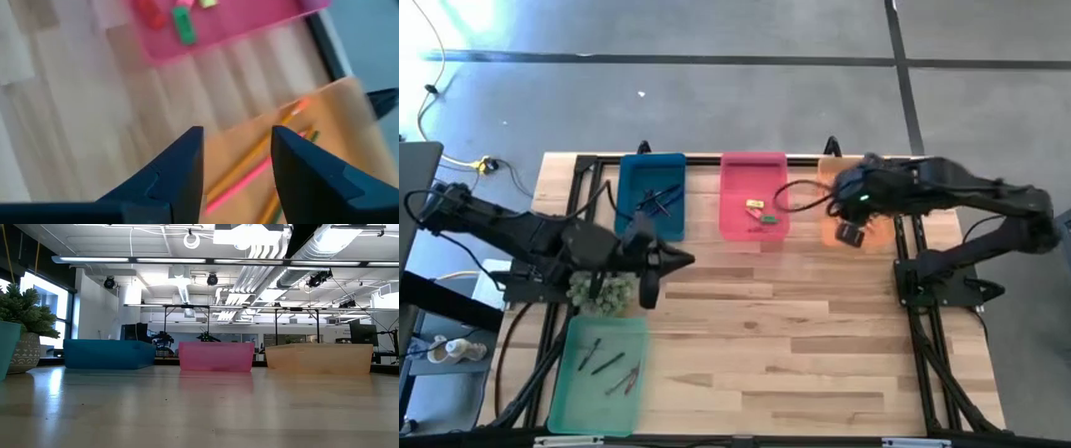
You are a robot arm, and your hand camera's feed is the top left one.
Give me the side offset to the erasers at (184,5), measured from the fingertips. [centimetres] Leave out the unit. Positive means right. -4.9
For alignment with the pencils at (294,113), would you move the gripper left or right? right
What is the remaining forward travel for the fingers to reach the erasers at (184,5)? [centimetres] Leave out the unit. 31.4
